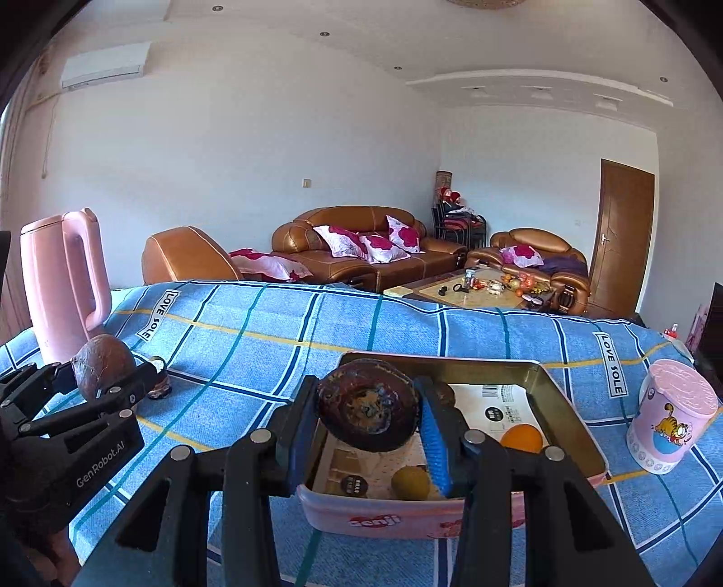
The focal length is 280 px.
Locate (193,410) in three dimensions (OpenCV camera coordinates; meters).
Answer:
(-0.161, 0.094, 0.214)

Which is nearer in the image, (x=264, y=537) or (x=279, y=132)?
(x=264, y=537)

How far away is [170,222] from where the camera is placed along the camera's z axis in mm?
1708

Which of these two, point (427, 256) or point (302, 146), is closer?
point (302, 146)

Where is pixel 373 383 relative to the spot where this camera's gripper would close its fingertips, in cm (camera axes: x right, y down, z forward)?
(0.2, -1.0, -2.9)

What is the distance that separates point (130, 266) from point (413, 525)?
2374 mm

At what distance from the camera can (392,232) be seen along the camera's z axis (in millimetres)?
2883

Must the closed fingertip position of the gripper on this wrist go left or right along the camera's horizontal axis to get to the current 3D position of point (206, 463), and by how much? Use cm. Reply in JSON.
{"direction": "left", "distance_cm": 4.8}

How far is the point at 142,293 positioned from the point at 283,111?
252.7cm

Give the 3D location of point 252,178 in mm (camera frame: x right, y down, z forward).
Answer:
(-983, -1164, 2106)

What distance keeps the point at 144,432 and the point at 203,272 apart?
36.10 inches

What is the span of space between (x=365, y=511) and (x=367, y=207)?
120.98 inches

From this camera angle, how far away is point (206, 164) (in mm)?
1758

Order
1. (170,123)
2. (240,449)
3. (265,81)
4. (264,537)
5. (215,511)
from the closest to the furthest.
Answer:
(264,537), (240,449), (215,511), (170,123), (265,81)

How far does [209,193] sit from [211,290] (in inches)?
81.45

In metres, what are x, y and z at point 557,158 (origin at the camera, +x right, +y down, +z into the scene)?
(2.715, -2.139, 2.755)

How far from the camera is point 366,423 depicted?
9.7 centimetres

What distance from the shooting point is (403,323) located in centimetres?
30.7

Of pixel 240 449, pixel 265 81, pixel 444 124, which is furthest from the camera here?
pixel 444 124

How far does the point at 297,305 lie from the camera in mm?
332

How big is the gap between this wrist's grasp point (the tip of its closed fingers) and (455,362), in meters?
0.145

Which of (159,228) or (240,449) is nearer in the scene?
(240,449)

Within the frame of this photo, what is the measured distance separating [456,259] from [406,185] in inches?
51.09

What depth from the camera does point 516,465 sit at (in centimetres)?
6.2

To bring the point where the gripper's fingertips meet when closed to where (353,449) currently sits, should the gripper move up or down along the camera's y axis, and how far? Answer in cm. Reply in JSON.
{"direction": "down", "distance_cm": 7.0}

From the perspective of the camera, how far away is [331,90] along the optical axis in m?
2.280

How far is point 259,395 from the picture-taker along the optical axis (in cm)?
24.6
